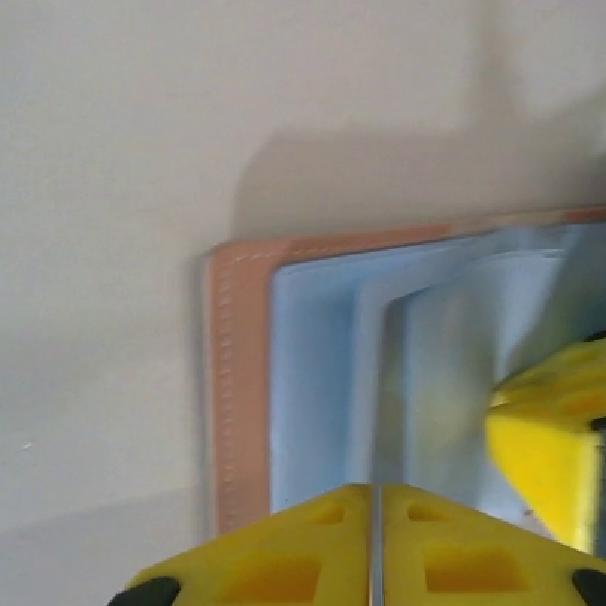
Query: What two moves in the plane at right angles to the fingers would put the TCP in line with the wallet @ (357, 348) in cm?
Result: Left 0.4 cm, then up 0.2 cm
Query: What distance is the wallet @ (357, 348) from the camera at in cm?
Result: 13.5 cm
